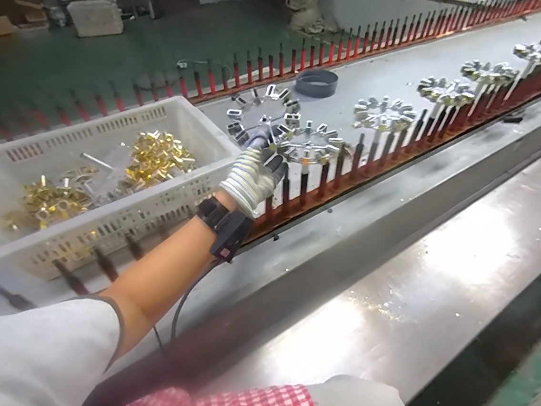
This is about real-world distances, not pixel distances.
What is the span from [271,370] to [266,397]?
15.6 centimetres

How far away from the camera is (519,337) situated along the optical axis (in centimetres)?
122.9

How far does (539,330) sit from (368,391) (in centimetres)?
128.2

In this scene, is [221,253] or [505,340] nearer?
[221,253]

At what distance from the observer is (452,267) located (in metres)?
0.783

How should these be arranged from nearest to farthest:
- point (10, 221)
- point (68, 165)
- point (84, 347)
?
point (84, 347) → point (10, 221) → point (68, 165)

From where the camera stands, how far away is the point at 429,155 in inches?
32.05

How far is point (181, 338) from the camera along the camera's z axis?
498mm

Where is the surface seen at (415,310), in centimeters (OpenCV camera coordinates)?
(35.0, 26.1, 70.1)

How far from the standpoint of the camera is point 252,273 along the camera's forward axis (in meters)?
0.571

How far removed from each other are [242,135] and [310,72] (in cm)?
81.6

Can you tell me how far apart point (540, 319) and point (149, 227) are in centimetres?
165.4

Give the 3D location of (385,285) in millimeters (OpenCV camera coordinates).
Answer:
(296, 212, 748)

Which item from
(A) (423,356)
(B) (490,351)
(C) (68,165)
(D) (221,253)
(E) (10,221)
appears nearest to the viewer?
(D) (221,253)

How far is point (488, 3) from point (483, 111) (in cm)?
124.6

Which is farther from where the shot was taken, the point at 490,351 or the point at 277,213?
the point at 490,351

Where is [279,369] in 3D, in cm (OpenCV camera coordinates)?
(1.9, 35.3, 61.6)

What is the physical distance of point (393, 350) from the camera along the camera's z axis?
64.0cm

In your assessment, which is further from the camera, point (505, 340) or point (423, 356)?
point (505, 340)

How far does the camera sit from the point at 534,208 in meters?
0.921

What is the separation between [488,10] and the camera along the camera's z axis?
5.426 feet

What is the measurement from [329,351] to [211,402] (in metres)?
0.284

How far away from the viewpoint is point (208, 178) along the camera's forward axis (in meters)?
0.634
